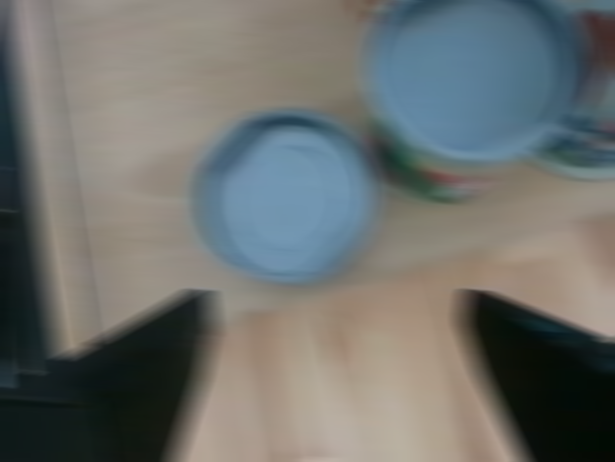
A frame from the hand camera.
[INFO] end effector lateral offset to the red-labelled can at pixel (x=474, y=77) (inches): right by 1.7
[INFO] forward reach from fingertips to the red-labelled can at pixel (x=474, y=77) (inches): 1.6
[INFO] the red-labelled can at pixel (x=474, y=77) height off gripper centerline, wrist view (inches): up by 2.2
